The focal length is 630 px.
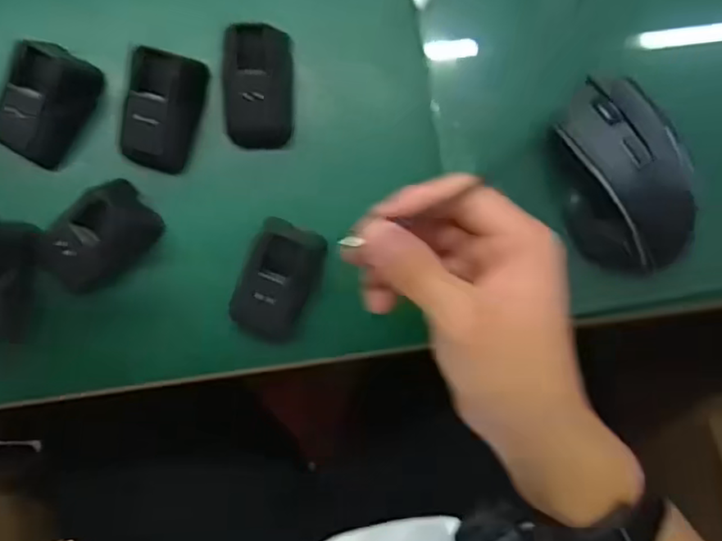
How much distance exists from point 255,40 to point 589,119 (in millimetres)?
200

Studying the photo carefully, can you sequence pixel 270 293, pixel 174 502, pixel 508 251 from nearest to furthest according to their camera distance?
1. pixel 508 251
2. pixel 270 293
3. pixel 174 502

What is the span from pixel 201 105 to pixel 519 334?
0.241 metres

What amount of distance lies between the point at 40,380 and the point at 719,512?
0.611 metres

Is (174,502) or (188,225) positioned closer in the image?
(188,225)

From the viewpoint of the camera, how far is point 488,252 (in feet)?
0.925

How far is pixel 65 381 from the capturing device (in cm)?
40.1

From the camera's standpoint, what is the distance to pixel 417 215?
0.900 ft

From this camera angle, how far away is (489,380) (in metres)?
0.277

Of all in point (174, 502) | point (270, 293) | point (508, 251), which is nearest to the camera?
point (508, 251)

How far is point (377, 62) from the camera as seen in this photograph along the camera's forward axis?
0.404m

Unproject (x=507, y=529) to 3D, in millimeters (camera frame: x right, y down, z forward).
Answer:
(70, 124, 297)

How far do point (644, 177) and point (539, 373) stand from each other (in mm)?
151

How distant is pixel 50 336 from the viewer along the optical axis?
0.394 m

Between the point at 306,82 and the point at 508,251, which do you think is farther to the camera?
the point at 306,82

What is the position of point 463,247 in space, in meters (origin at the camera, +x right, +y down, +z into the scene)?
(0.048, -0.010, 0.295)

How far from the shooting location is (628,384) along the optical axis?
2.195 ft

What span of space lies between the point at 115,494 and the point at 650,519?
409 mm

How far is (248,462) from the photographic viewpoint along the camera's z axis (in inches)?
20.84

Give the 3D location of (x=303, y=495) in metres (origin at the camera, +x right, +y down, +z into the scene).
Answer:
(-0.048, 0.187, 0.518)

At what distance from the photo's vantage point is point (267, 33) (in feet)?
1.182

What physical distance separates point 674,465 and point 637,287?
323 mm

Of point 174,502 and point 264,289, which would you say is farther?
point 174,502
